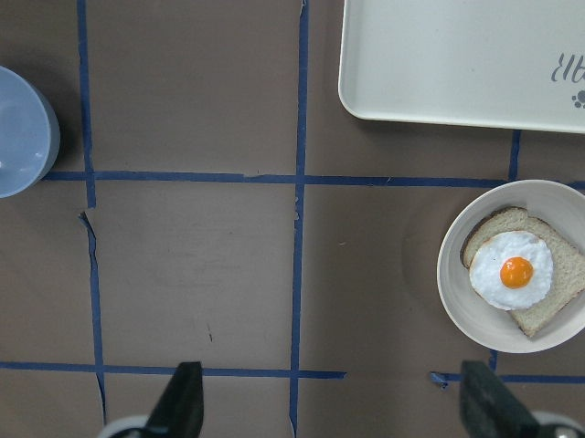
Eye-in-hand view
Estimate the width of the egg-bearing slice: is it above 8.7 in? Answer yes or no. no
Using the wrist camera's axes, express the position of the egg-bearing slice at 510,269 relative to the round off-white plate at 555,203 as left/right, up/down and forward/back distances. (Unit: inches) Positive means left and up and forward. 2.1, -2.9, -0.3
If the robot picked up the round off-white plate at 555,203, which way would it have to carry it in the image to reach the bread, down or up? down
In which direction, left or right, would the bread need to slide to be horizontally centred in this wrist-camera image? left
